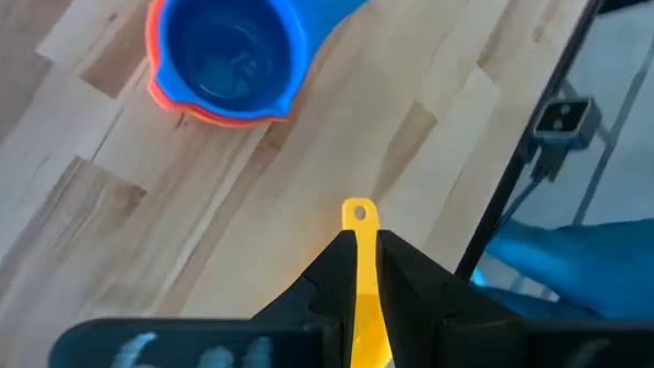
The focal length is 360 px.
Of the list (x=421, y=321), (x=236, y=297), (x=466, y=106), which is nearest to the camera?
(x=421, y=321)

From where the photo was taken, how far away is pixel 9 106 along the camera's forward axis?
0.652 ft

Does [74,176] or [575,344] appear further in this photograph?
[74,176]

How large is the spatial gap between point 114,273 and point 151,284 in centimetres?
2.3

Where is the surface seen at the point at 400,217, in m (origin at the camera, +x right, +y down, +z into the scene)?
(0.065, 0.029, 0.311)

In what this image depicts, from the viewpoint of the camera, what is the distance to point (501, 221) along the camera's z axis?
358 millimetres

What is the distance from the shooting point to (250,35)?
0.23m

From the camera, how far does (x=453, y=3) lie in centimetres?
31.4

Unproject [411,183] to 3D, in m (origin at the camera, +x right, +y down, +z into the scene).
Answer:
(0.075, 0.000, 0.312)

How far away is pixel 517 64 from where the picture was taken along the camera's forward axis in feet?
1.16

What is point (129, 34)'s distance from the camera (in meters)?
0.22

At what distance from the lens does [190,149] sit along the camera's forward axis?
0.780 feet

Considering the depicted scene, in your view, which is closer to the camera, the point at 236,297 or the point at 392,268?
the point at 392,268

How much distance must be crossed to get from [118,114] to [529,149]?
0.37 meters

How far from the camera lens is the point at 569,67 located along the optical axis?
38.3 cm

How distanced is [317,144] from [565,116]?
0.815ft

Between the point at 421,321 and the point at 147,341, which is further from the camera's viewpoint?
the point at 421,321

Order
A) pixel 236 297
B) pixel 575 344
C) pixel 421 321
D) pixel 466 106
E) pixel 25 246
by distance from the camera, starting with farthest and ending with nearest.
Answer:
pixel 466 106, pixel 236 297, pixel 25 246, pixel 421 321, pixel 575 344

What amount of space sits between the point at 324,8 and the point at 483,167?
0.23 m

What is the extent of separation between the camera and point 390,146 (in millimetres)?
300

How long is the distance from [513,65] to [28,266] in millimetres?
422

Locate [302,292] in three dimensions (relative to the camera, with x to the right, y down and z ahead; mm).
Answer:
(-5, 21, 67)

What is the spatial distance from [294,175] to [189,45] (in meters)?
0.11
